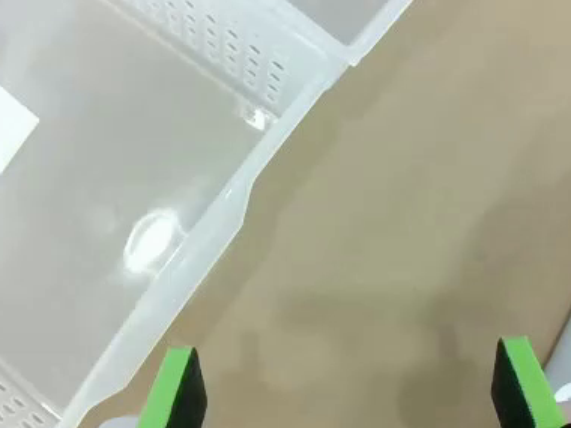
Can you tell how far the spot at pixel x=71, y=317 is from the camera? In centimeters, please. Roughly is fine. Leave out the unit.

25

distance camera the spot at pixel x=0, y=343
In centimeters, please. Roughly is fine. Leave out the unit.

24

I'd like the distance from the camera to the spot at pixel x=59, y=92. In centimeters, please. Roughly is fine. Leave out the unit.

26

How far is the spot at pixel x=9, y=310 located from the spot at pixel x=59, y=92? In centimeters, please. Roughly is fine. Leave out the unit.

11

For this image, determine the depth of the spot at pixel x=188, y=379. In centimeters, please. Roughly is fine. Leave out the unit.

13

distance from camera to the spot at pixel x=9, y=310? In centimeters, please. Roughly is fine. Leave out the unit.

24

What's the distance to the spot at pixel x=175, y=170 from the camera position? In centimeters, please. Roughly is fine. Leave out the unit.

26

How far apart are the spot at pixel x=0, y=343 and the spot at pixel x=188, y=379 in real space, point to point? In centimeters, please. Roughly is fine. Leave out the unit.

17

